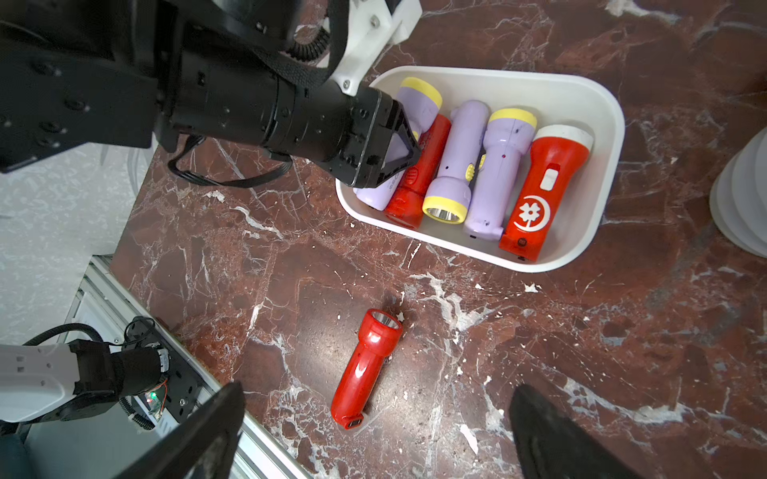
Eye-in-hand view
- approach-axis distance from the jaw tips to the plain red flashlight near (379, 335): 151 millimetres.
- approach-axis distance from the jaw tips to the white tub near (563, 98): 213 millimetres.
- approach-axis distance from the jaw tips to the emblem red flashlight near (560, 148): 191 millimetres.
- approach-axis distance from the jaw tips to the lilac flashlight near (512, 123): 218 millimetres.
